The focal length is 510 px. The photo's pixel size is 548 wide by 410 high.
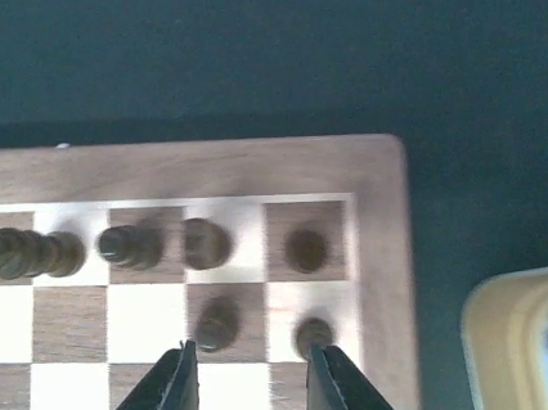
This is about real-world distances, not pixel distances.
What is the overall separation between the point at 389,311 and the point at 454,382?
4.9cm

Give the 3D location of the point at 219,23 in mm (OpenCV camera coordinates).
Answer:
(-25, -82, 226)

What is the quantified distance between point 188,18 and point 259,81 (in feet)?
0.147

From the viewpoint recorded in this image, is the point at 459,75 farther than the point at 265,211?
Yes

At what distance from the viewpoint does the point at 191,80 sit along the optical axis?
22.4 cm

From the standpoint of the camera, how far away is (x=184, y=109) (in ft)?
0.730

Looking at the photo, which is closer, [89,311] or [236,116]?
[89,311]

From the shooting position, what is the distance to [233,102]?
22.3 centimetres

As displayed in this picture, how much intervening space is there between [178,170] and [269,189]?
36mm

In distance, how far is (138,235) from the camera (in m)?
0.166

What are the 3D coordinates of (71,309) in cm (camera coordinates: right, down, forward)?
(-7.8, 4.0, 19.0)

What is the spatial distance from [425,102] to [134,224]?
0.437 ft

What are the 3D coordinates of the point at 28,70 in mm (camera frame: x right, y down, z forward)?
(-114, -63, 226)

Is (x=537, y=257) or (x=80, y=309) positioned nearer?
(x=80, y=309)

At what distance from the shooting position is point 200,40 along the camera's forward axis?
226mm

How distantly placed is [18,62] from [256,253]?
0.146m

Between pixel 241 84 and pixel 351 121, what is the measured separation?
0.169 feet

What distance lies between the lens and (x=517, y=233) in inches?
8.46

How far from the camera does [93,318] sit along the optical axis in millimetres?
190

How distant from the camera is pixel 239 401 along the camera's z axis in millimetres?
185

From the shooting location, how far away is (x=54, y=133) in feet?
0.730
